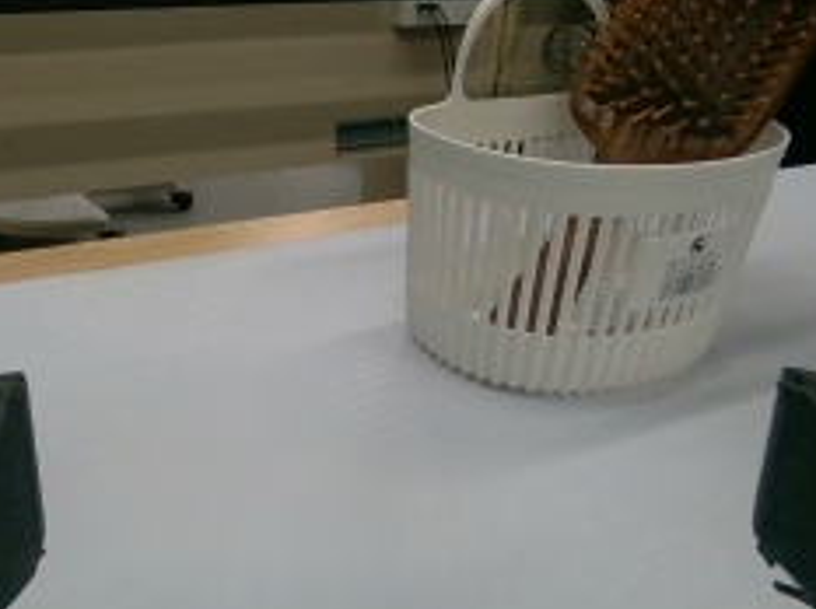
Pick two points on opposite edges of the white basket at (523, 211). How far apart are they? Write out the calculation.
Real span ≈ 13.5 cm
Edge pixels: (409, 220), (738, 270)
Span in the image = √((738 - 409)² + (270 - 220)²) = 333 px
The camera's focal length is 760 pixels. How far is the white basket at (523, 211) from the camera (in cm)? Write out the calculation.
Depth = focal length · real span / span in the image = 760 · 13.5 / 333 = 30.8 cm
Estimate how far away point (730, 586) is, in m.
0.230
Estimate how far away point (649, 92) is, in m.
0.327
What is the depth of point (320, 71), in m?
1.486
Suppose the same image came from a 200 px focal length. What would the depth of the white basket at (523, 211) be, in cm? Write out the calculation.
Depth = focal length · real span / span in the image = 200 · 13.5 / 333 = 8.1 cm
